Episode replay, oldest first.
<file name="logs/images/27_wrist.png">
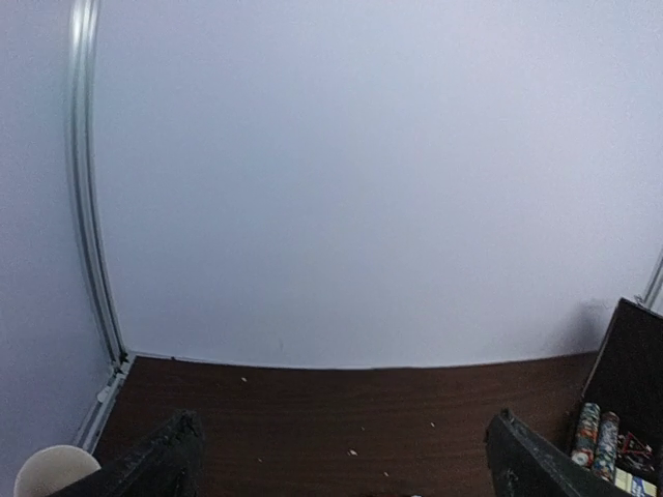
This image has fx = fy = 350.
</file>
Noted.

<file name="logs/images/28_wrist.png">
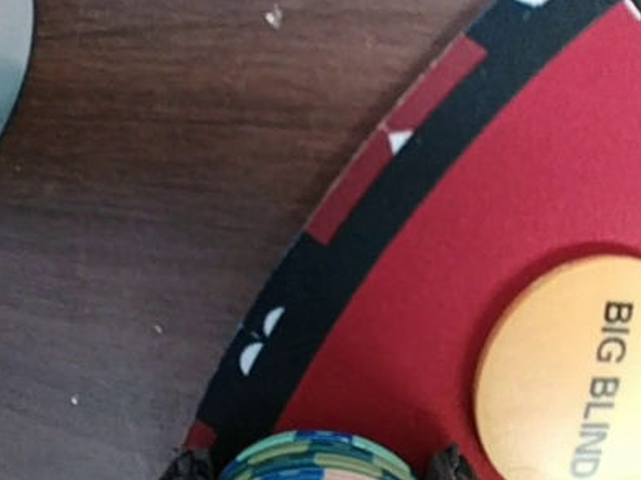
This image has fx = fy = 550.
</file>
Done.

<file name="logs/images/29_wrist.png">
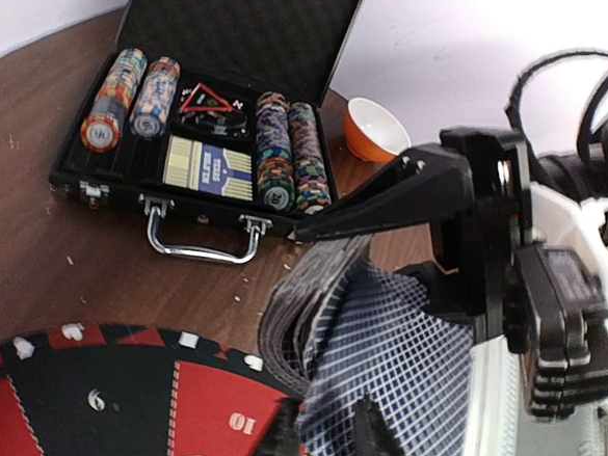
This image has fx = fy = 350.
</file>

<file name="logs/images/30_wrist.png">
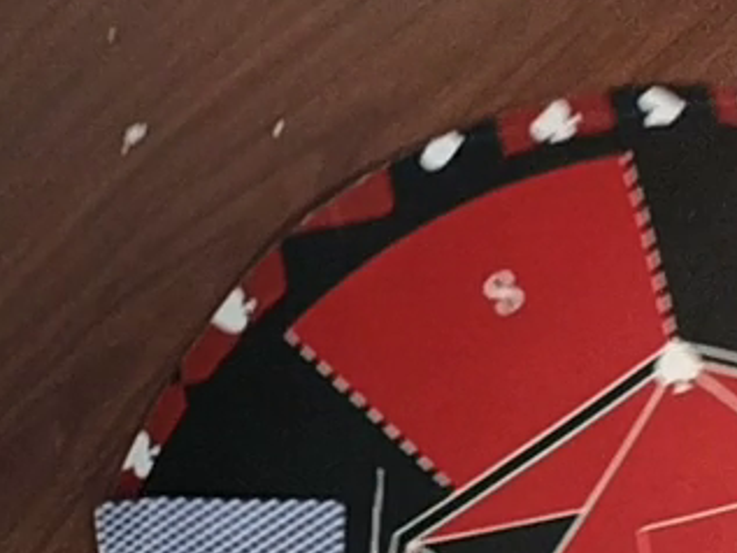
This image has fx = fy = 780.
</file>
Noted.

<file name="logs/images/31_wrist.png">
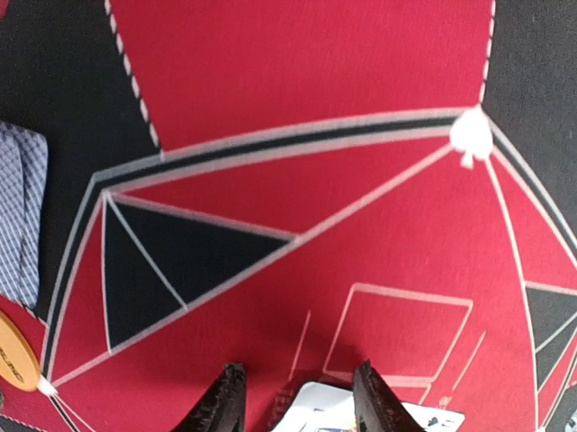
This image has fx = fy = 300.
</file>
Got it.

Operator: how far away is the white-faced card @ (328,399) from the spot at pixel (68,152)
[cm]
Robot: Approx. 11.8 cm.
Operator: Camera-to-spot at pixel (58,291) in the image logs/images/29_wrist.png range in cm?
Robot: Approx. 22.7 cm.
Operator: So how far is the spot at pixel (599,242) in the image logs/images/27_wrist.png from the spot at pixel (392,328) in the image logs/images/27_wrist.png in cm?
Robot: Approx. 46.2 cm.
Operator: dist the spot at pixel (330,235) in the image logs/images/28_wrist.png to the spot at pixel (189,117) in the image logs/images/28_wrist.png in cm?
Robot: Approx. 3.4 cm.
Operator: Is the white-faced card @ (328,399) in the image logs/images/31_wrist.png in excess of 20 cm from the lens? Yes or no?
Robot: No.
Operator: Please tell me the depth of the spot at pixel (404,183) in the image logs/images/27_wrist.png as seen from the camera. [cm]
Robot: Approx. 48.3 cm.
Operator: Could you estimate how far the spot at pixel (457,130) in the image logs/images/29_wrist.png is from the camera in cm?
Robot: Approx. 15.4 cm.
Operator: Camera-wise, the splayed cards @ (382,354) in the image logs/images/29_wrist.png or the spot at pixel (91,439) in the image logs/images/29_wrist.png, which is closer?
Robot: The splayed cards @ (382,354) in the image logs/images/29_wrist.png.
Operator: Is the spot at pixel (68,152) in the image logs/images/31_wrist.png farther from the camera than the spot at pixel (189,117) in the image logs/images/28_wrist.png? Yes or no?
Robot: No.
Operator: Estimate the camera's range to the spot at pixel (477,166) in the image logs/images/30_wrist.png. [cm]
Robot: Approx. 27.0 cm.
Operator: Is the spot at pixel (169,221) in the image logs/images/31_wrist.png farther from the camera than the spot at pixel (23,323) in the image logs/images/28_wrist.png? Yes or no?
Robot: No.
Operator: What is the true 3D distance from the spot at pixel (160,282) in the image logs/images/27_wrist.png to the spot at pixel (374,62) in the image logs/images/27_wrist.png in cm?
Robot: Approx. 45.0 cm.
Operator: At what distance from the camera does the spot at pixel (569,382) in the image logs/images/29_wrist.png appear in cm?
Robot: Approx. 5.9 cm.
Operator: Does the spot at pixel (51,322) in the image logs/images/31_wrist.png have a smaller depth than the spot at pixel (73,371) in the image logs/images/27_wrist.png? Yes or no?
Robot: Yes.
